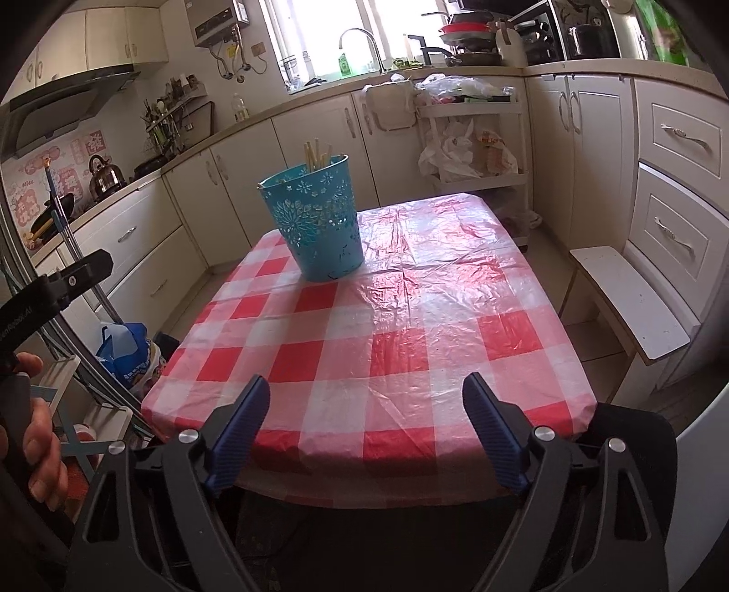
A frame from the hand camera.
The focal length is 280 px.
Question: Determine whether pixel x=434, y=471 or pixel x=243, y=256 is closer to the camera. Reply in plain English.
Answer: Comparing pixel x=434, y=471 with pixel x=243, y=256, the nearer to the camera is pixel x=434, y=471.

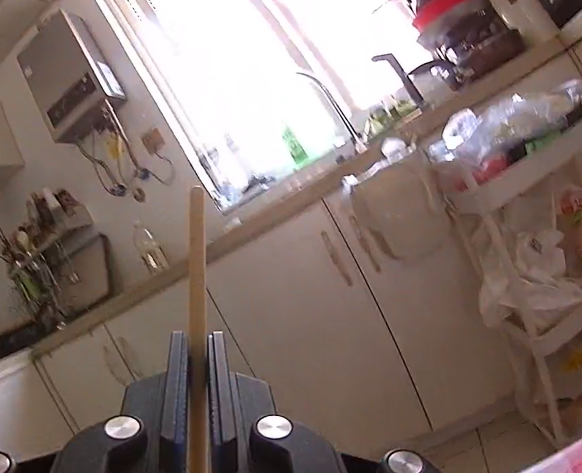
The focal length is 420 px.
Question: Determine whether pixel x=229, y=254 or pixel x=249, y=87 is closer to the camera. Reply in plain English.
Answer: Comparing pixel x=229, y=254 with pixel x=249, y=87, the nearer to the camera is pixel x=229, y=254.

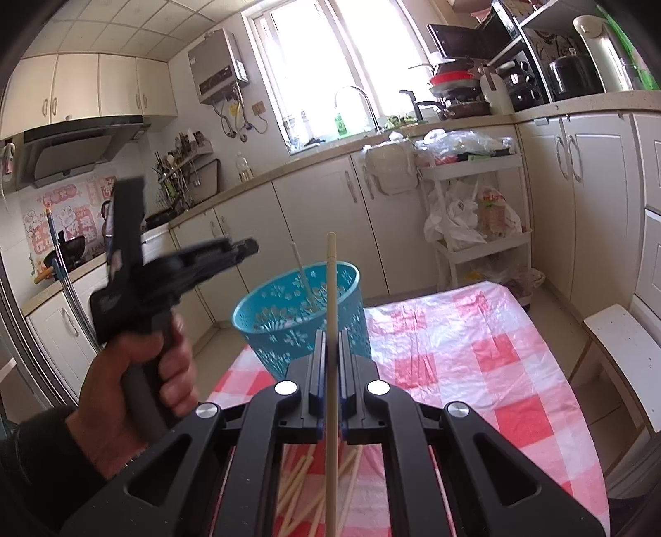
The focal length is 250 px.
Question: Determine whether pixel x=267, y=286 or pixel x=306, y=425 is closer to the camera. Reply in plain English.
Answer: Comparing pixel x=267, y=286 with pixel x=306, y=425, the nearer to the camera is pixel x=306, y=425.

